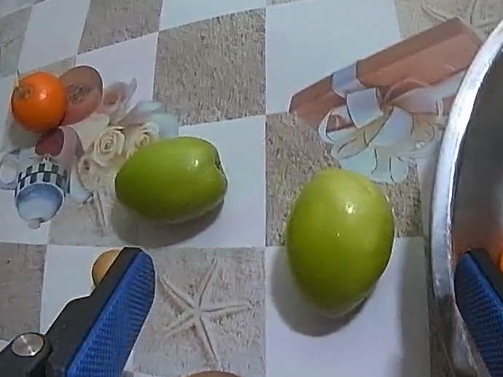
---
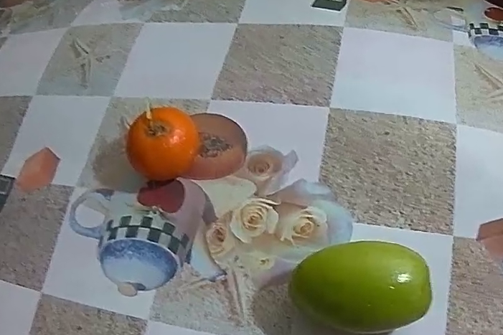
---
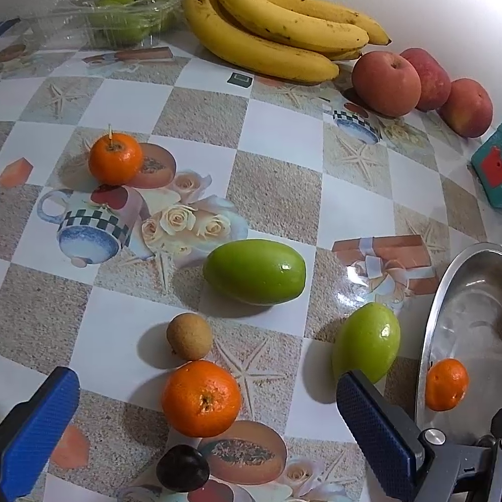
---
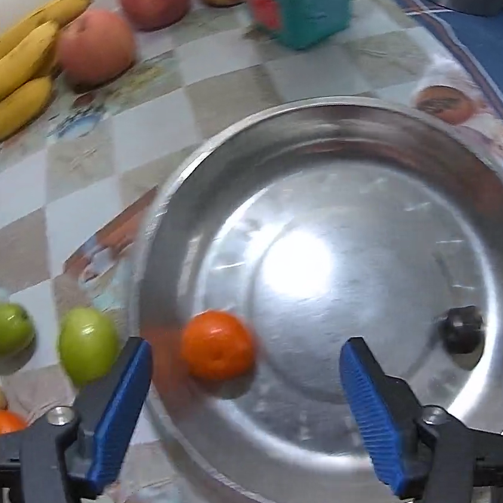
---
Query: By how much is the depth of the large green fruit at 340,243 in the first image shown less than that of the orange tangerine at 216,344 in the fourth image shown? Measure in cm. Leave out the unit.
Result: 2.8
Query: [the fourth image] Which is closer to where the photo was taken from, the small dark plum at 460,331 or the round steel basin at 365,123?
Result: small dark plum
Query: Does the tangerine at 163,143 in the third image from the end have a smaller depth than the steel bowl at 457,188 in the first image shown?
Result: no
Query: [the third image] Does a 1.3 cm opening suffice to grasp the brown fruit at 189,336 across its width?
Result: no
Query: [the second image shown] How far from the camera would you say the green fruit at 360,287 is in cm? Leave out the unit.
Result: 16.3
